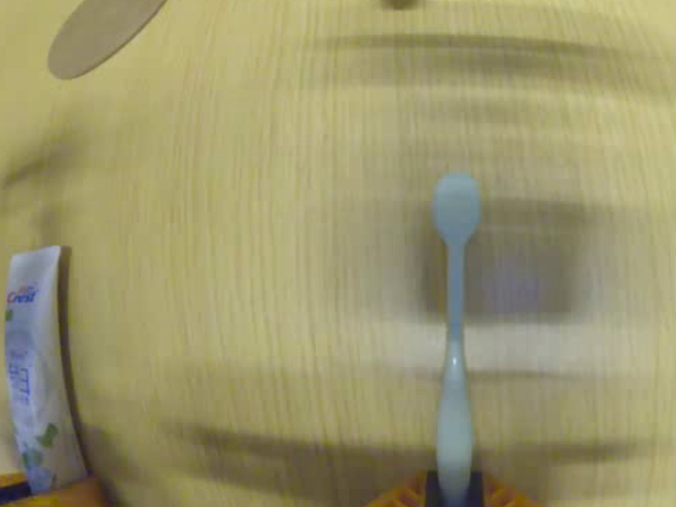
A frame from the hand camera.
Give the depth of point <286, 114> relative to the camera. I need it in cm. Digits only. 16.2
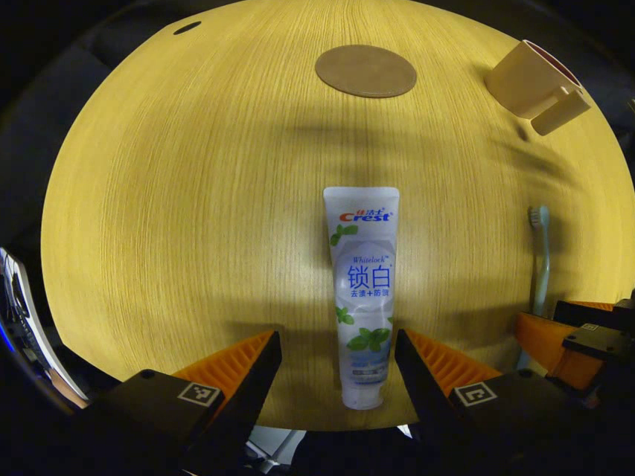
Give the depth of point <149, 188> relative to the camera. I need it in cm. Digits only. 17.3
